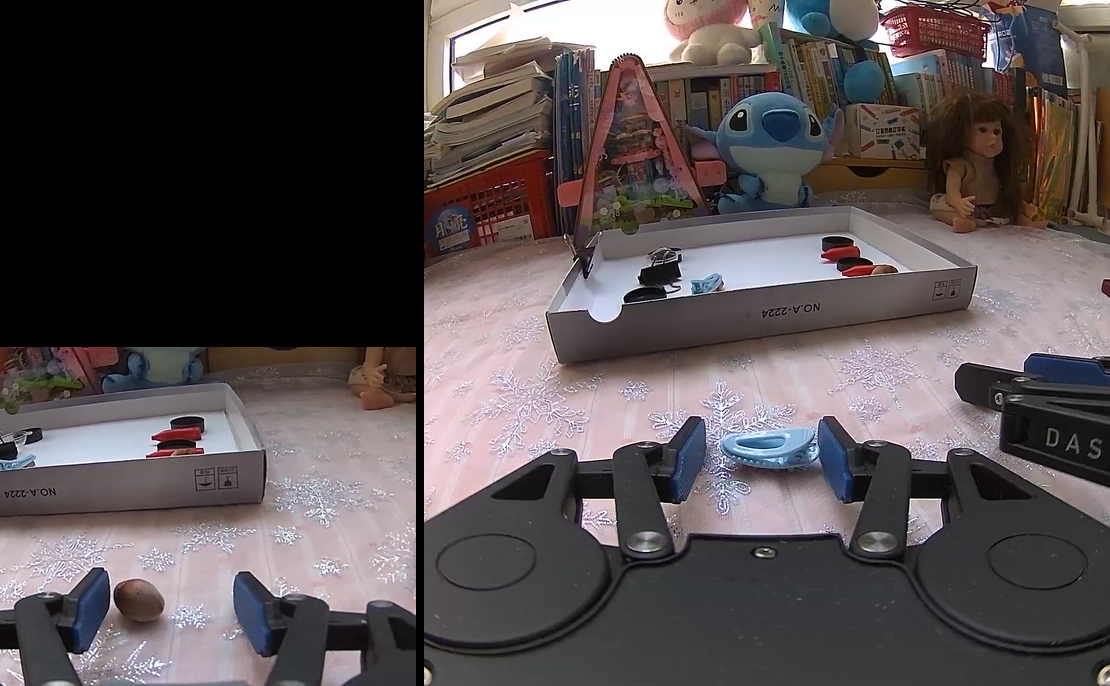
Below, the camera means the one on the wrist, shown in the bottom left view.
the brown nut at (x=139, y=600) vs the tray at (x=127, y=491), which is further away
Answer: tray
In the actual world, pixel (x=44, y=521) is how far from the tray at (x=127, y=491) in millimetres? Digits only.
Answer: 59
From where the camera is, is pixel (x=23, y=596) the more distant one compared to pixel (x=165, y=541)? Reply YES or NO.
Answer: NO
What's the range from the camera to pixel (x=165, y=453) in millimetres? Digits only.
Answer: 310
Is pixel (x=44, y=521) less than 130 millimetres out from the lens? Reply YES or NO.
Answer: NO
Range to pixel (x=219, y=590) in millimetres? Digits only.
Answer: 185
Tell me the distance from the viewpoint to pixel (x=137, y=626). (Unit: millimetres) Digits only.
Answer: 165
how far apart pixel (x=137, y=626) and pixel (x=23, y=596)
(Unit: millimetres) Digits only.
Answer: 63
